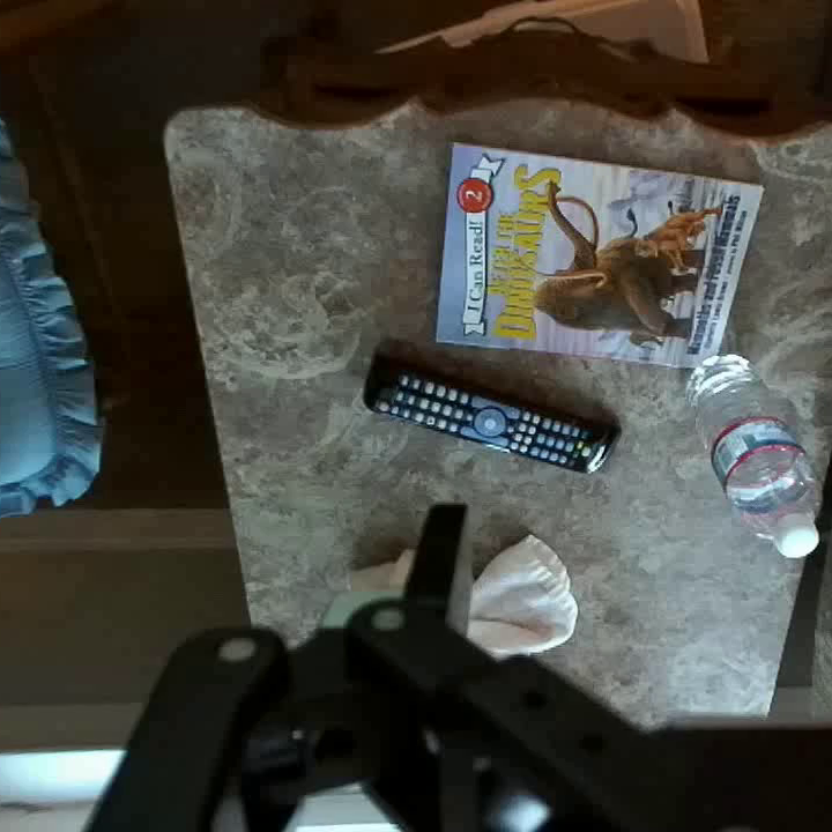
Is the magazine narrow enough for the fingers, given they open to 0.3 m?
Yes
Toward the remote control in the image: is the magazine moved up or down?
Down
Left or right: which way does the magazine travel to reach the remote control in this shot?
Left
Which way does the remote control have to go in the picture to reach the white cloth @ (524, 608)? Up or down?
Down
